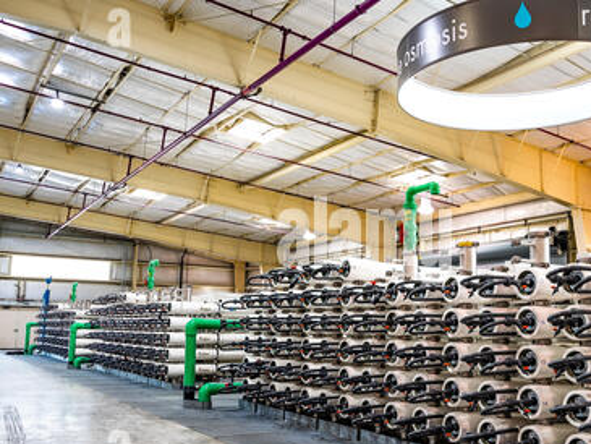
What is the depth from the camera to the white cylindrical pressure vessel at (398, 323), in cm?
600.8
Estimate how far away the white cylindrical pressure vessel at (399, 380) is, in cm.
581.2
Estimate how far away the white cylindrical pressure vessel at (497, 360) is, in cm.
484.8
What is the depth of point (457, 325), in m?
5.26
